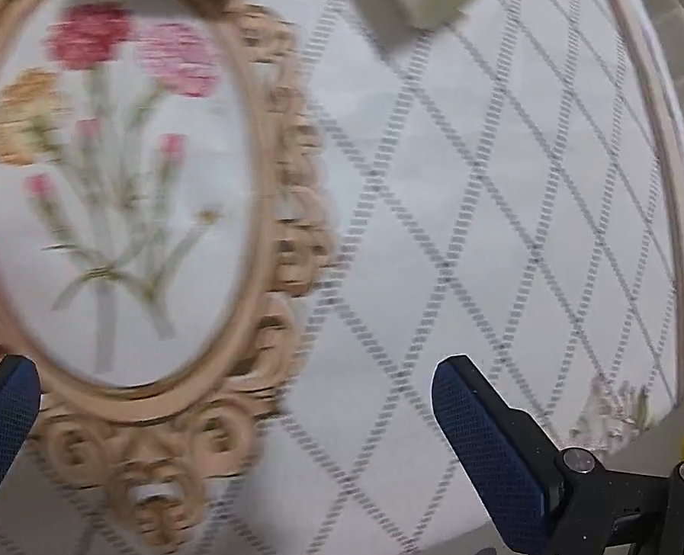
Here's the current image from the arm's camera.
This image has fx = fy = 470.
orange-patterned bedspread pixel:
No orange-patterned bedspread in view
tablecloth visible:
True
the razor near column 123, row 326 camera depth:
Not visible
